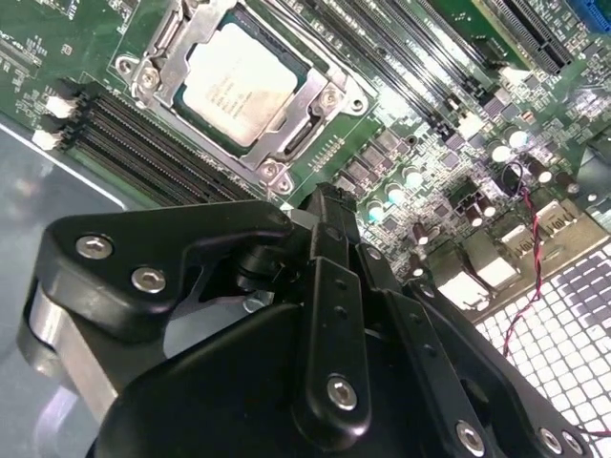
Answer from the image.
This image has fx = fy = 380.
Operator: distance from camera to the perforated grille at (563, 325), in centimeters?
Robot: 15.9 centimeters
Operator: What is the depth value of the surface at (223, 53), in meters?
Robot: 0.162 meters
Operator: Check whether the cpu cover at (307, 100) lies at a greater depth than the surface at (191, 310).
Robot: Yep
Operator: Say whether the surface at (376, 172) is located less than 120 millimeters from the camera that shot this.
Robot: Nope
